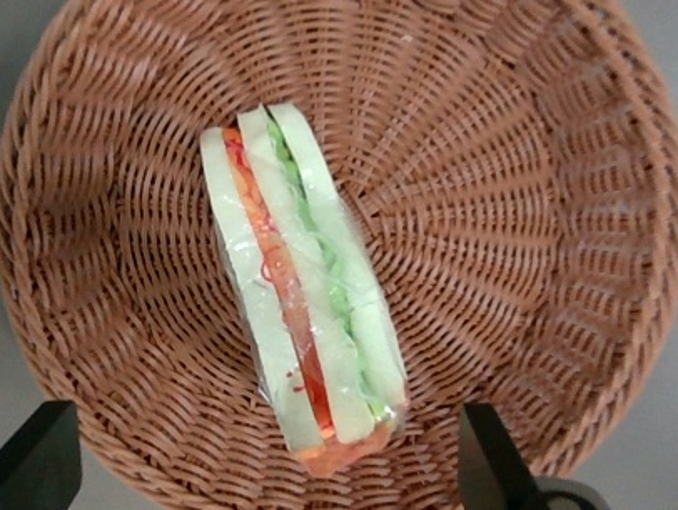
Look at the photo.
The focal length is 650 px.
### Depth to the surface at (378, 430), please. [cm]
roughly 22 centimetres

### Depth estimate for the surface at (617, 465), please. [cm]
roughly 36 centimetres

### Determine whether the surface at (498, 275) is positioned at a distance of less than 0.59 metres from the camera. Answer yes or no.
yes

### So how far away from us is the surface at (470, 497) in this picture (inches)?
roughly 6 inches

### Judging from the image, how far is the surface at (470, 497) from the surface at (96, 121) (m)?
roughly 0.23 metres

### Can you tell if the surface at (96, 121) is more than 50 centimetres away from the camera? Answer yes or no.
no

